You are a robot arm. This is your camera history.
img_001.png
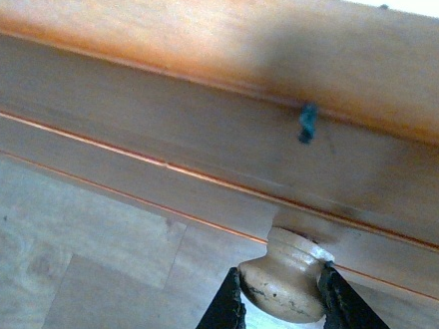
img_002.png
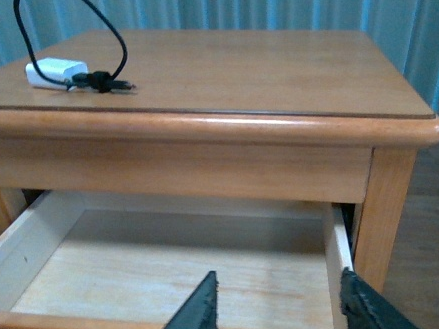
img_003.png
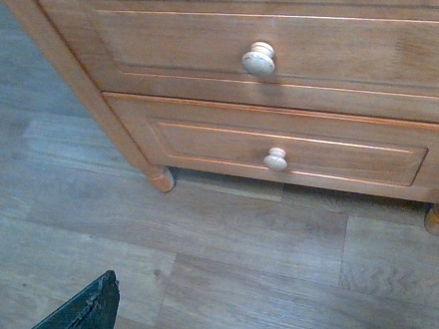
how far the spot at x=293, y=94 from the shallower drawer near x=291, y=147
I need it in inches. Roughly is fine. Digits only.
3
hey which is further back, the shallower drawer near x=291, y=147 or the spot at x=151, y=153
spot at x=151, y=153
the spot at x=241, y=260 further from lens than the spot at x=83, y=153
No
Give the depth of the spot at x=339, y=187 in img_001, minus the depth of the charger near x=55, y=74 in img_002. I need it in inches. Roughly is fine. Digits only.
-13
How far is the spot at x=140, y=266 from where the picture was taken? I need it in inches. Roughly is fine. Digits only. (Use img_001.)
17
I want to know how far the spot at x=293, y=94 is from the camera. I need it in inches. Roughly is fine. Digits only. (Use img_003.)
14
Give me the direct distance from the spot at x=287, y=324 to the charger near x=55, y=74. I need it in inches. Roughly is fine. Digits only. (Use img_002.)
13
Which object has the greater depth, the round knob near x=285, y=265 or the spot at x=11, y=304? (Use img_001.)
spot at x=11, y=304
